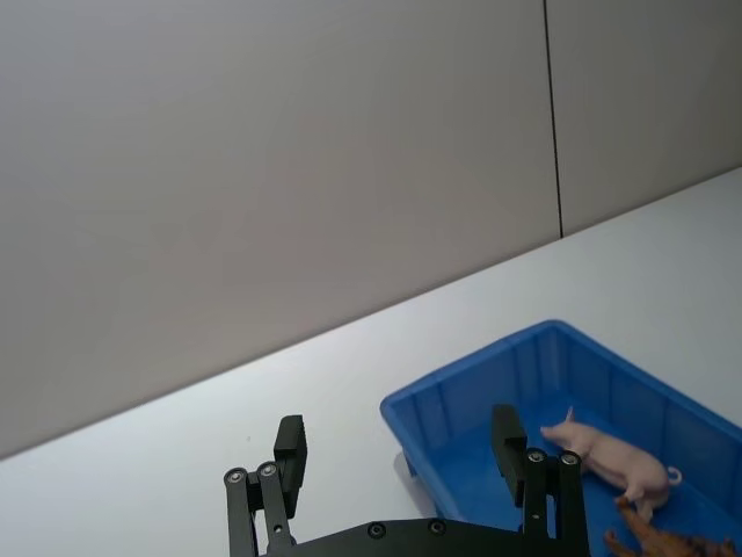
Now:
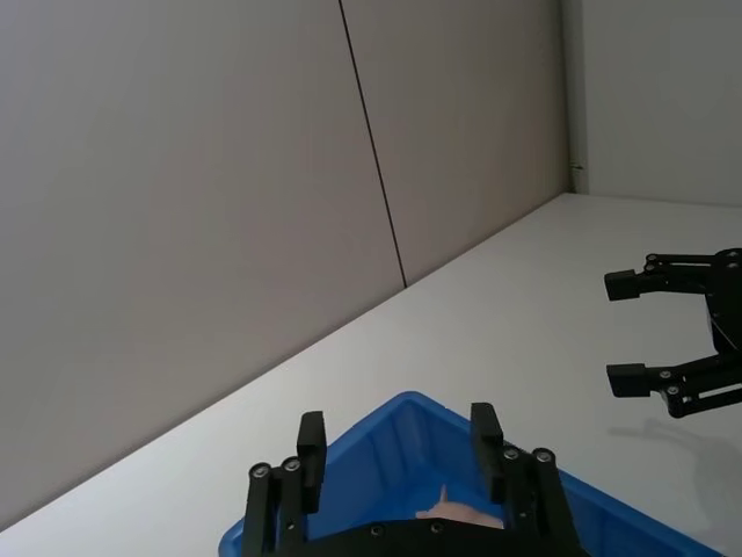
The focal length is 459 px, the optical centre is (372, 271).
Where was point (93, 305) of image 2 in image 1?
[293, 212]
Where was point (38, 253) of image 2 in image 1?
[260, 165]
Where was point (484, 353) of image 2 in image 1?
[636, 306]
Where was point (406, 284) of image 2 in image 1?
[562, 234]
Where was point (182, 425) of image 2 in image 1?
[346, 323]
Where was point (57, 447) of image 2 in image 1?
[257, 320]
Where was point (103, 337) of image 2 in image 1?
[297, 239]
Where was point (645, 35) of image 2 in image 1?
out of view
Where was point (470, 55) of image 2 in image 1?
out of view
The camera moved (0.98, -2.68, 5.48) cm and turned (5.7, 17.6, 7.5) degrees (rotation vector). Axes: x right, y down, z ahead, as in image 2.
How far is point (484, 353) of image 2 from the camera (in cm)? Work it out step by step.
Match in image 1: (636, 306)
Lens distortion: small
Without the rotation = (636, 306) rotated by (-5.7, -17.6, -7.5) degrees = (479, 323)
Disparity in y = 323 − 353 = -30 px
Pixels from centre = 323 − 271 = 52 px
Depth = (focal length × move down − pixels from centre × move ahead) ÷ disparity = (459 × (-2.68) − 52 × 5.48) ÷ (-30) = (-1230.12 − 284.96) ÷ (-30) = -1515.08 ÷ (-30) = 50.5 cm
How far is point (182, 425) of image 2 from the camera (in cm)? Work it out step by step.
Match in image 1: (346, 323)
Lens distortion: small
Without the rotation = (346, 323) rotated by (-5.7, -17.6, -7.5) degrees = (207, 388)
Disparity in y = 388 − 425 = -37 px
Pixels from centre = 388 − 271 = 117 px
Depth = (focal length × move down − pixels from centre × move ahead) ÷ disparity = (459 × (-2.68) − 117 × 5.48) ÷ (-37) = (-1230.12 − 641.16) ÷ (-37) = -1871.28 ÷ (-37) = 50.6 cm
